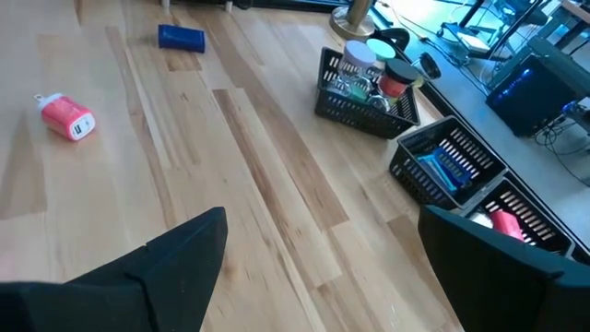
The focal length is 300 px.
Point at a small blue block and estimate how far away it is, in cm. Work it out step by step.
Position in the image: (180, 38)
Endpoints: (180, 49), (183, 26)
Size in pixels = √((183 - 180)² + (49 - 26)²) = 23 px
Physical size ≈ 3.5 cm
Distance = focal length × physical size / size in pixels = 300 × 3.5 / 23 = 45.7 cm
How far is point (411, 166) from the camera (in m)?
0.383
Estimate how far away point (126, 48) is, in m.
0.391
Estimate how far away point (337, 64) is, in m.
0.457
